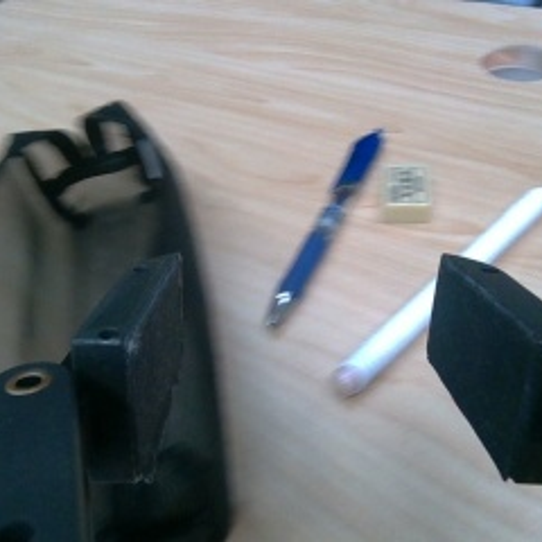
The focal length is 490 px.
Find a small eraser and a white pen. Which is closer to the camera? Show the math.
Small eraser: at (407, 186), depth ≈ 25.0 cm
White pen: at (407, 324), depth ≈ 20.1 cm
Comparison: 20.1 < 25.0
Closer: white pen
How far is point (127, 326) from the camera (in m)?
0.074
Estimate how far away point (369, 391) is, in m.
0.195
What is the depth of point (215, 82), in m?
0.369
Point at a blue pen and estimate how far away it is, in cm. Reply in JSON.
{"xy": [364, 152], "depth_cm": 27.8}
